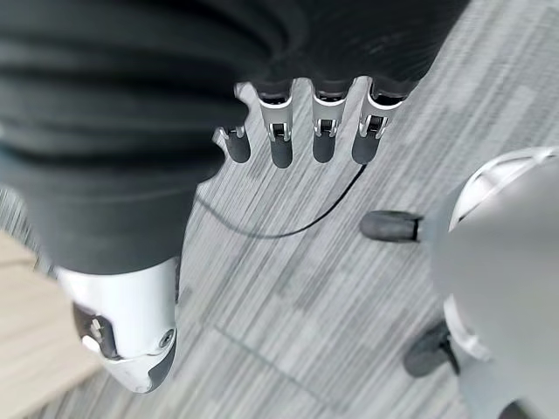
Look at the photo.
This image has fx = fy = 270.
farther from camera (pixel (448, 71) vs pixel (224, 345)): Pixel (224, 345)
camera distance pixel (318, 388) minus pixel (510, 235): 17.9 inches
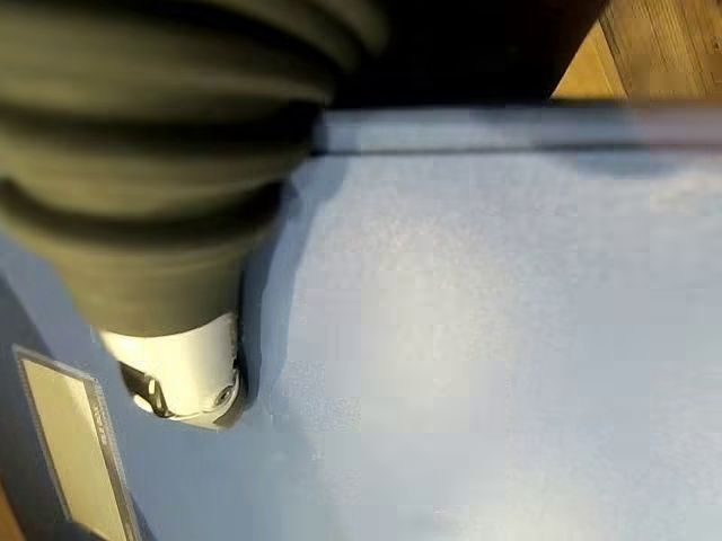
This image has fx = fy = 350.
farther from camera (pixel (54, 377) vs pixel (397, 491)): Pixel (54, 377)
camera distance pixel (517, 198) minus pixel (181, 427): -3.2 inches
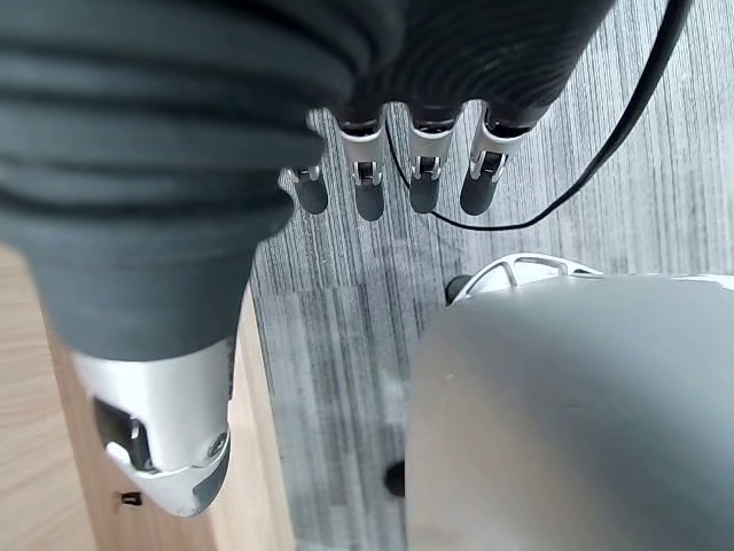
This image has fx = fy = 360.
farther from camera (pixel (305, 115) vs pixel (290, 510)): Pixel (290, 510)
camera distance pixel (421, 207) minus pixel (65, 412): -16.5 inches
